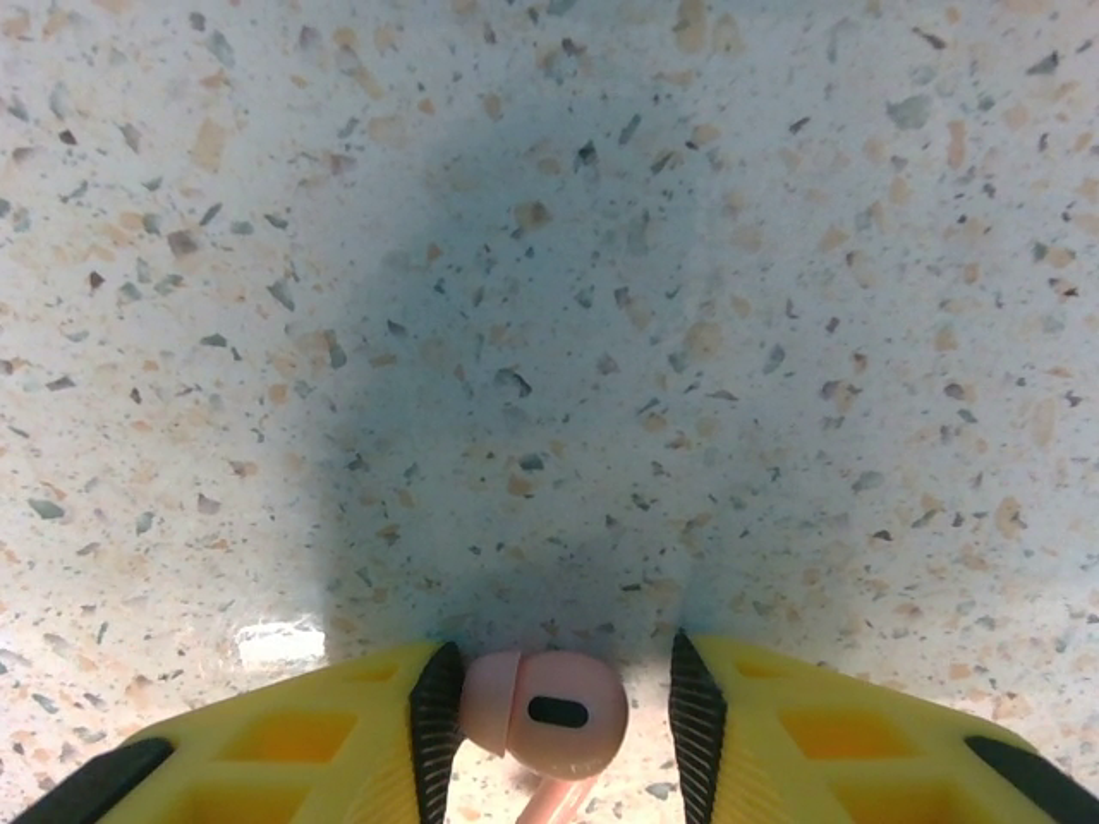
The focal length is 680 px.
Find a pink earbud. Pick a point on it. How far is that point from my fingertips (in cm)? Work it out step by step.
Where the fingertips would meet: pixel (561, 668), depth ≈ 9.3 cm
Pink earbud: pixel (552, 708), depth ≈ 8.6 cm
Ahead = object depth - fingertip depth = 8.6 - 9.3 = -0.7 cm
Right of the fingertips ≈ -0.1 cm
Down from the fingertips ≈ 0.2 cm
Distance = sqrt(ahead^2 + right^2 + down^2) = sqrt((-0.7)^2 + (-0.1)^2 + 0.2^2) = 0.7 cm
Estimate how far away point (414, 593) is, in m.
0.09
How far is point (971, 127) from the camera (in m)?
0.07
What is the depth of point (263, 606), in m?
0.09
